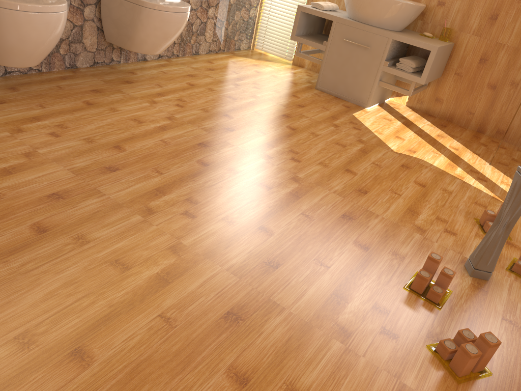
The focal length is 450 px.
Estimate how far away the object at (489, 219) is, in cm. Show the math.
Edges: (499, 207), (511, 240)
True size: about 16.5 cm
Size in the image = sqrt((511 - 499)^2 + (240 - 207)^2) = 35 px
Distance from the camera = focal length * true size / size in the image = 450 * 16.5 / 35 = 212.1 cm
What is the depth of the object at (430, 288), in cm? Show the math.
Edges: (442, 256), (416, 295)
True size: about 16.5 cm
Size in the image = sqrt((442 - 416)^2 + (295 - 256)^2) = 47 px
Distance from the camera = focal length * true size / size in the image = 450 * 16.5 / 47 = 158.0 cm
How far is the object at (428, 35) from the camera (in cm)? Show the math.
Edges: (420, 33), (434, 37)
True size: about 11.8 cm
Size in the image = sqrt((434 - 420)^2 + (37 - 33)^2) = 15 px
Distance from the camera = focal length * true size / size in the image = 450 * 11.8 / 15 = 354.0 cm
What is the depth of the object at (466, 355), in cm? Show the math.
Edges: (426, 345), (500, 345)
True size: about 21.7 cm
Size in the image = 500 - 426 = 74 px
Distance from the camera = focal length * true size / size in the image = 450 * 21.7 / 74 = 132.0 cm
